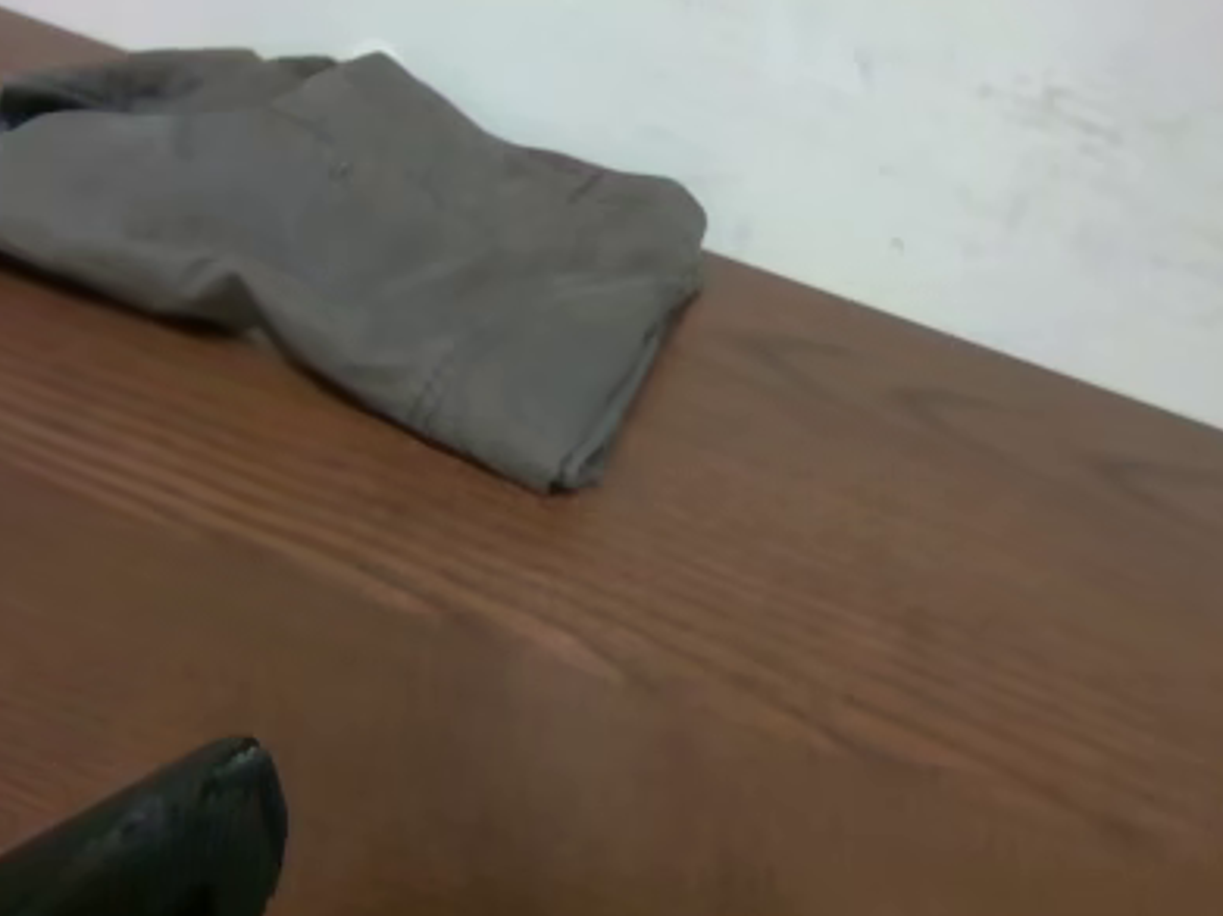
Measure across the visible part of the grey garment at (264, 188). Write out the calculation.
True size ≈ 30.7 cm
Endpoints: (17, 81), (651, 356)
Size in pixels = √((651 - 17)² + (356 - 81)²) = 691 px
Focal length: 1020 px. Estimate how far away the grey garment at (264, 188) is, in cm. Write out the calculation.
Distance = focal length × true size / size in pixels = 1020 × 30.7 / 691 = 45.3 cm
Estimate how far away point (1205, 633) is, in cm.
44.1
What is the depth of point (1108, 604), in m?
0.44
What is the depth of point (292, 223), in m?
0.42
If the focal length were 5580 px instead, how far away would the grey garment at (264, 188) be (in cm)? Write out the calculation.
Distance = focal length × true size / size in pixels = 5580 × 30.7 / 691 = 247.9 cm
